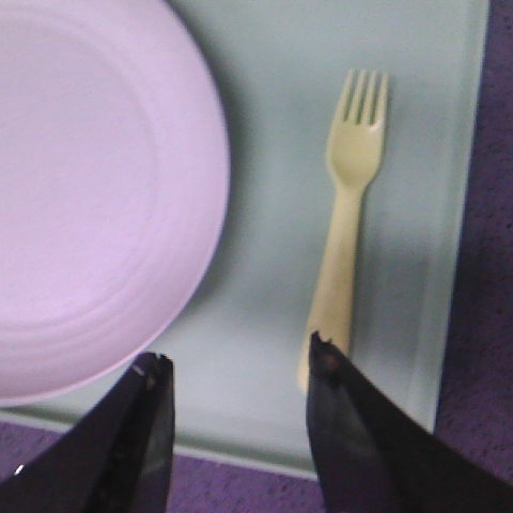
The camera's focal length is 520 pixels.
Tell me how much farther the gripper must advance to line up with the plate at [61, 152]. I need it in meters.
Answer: About 0.164 meters, forward only.
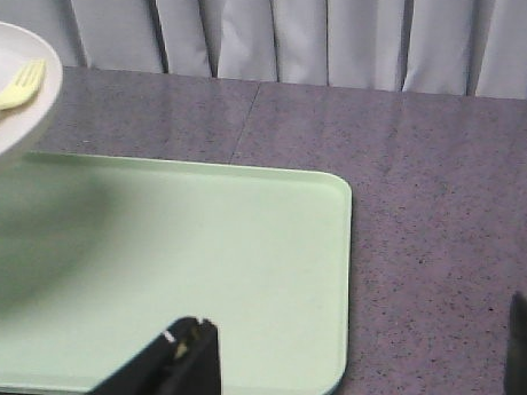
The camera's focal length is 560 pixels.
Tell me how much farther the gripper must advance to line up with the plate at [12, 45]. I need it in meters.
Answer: About 0.353 meters, forward only.
